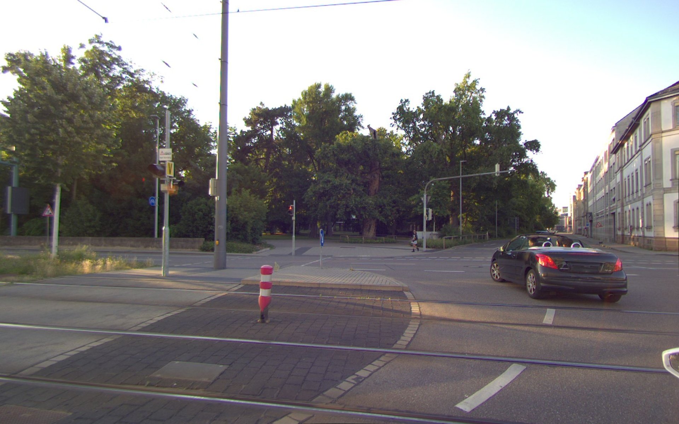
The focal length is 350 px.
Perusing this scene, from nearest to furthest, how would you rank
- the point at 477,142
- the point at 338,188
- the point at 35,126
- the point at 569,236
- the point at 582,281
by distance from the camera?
the point at 582,281 → the point at 569,236 → the point at 35,126 → the point at 338,188 → the point at 477,142

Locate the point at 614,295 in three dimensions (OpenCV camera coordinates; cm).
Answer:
(514, 146, 658)

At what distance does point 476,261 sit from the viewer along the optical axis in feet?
52.0

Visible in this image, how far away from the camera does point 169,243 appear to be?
23789 mm

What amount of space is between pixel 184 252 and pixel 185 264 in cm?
938

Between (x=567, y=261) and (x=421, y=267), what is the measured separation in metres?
6.54

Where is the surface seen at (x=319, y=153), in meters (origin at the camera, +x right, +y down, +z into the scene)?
(-2.54, -6.71, 39.91)

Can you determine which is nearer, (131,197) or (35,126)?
(35,126)

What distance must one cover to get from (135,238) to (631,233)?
47.3 metres

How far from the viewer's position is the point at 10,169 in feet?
88.8

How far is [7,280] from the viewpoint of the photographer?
8378 mm

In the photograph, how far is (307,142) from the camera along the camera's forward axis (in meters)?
50.9

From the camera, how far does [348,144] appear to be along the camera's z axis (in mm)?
36796

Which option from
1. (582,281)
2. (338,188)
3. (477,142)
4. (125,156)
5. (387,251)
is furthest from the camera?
(477,142)

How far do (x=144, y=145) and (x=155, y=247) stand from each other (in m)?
8.04

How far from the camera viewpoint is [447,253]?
22.0 metres

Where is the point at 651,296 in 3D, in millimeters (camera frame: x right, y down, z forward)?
(6684, 1715, 7529)

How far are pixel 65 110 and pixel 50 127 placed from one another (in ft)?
2.83

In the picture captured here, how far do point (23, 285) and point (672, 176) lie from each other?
128 ft

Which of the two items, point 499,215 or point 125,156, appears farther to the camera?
point 499,215

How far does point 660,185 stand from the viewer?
92.7ft

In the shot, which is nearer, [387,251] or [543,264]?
[543,264]

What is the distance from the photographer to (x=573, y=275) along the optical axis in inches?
264
